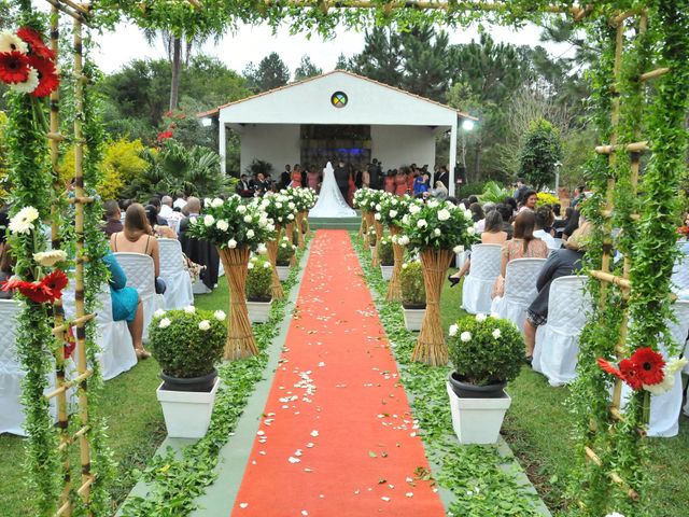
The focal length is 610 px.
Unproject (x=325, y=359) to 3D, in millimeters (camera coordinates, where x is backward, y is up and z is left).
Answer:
(-6703, -1105, 207)

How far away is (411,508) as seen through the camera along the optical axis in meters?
3.74

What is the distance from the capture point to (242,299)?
645 cm

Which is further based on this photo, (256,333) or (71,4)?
(256,333)

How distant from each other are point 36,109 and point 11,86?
15 centimetres

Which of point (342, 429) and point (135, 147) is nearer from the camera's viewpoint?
point (342, 429)

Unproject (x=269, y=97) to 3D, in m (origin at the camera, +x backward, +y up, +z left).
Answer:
(-22.80, 6.01, 2.79)

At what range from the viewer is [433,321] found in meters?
6.38

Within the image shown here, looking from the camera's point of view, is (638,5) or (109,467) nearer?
(638,5)

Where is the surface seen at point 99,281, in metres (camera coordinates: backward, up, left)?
(-3.40, -0.13, 1.37)

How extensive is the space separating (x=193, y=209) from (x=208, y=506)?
6.61m

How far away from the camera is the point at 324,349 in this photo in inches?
279

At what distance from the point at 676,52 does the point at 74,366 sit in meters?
4.71

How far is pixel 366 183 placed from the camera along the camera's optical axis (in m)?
24.5

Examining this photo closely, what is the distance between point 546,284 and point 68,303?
462 centimetres

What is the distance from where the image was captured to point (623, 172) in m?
2.95

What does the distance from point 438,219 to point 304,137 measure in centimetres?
2314

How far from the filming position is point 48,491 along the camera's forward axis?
2928 mm

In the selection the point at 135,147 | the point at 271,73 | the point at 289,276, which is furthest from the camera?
the point at 271,73

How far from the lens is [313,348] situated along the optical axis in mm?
7121

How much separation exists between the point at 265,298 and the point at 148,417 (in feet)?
10.8

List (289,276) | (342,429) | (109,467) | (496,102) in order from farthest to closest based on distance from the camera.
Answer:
(496,102), (289,276), (342,429), (109,467)

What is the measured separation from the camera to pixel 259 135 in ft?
92.9
